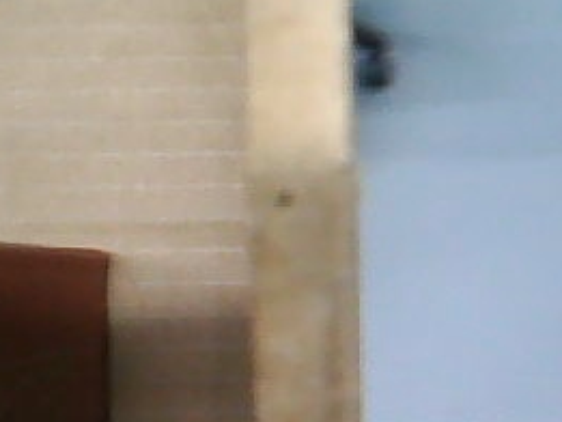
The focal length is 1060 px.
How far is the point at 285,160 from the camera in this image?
69 mm

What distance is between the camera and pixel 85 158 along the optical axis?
270 mm

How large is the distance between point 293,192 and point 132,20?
0.21m

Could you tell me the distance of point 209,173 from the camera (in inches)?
10.50

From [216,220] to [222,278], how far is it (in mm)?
15

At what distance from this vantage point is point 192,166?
0.27 m

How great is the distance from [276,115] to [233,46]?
0.20m

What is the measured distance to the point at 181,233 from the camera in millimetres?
264

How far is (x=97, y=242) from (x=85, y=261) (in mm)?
23

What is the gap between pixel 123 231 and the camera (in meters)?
0.27

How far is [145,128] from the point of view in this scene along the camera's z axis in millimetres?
270

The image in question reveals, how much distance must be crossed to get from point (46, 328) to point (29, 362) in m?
0.01

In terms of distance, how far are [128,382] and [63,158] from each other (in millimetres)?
59

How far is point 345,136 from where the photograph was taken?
0.07 meters

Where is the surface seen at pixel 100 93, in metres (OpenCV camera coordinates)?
(-0.046, -0.030, 0.272)

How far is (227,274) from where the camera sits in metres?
0.26

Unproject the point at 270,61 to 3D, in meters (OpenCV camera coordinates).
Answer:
(-0.001, -0.010, 0.073)

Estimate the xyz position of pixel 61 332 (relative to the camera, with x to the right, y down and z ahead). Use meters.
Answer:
(-0.046, 0.025, 0.223)
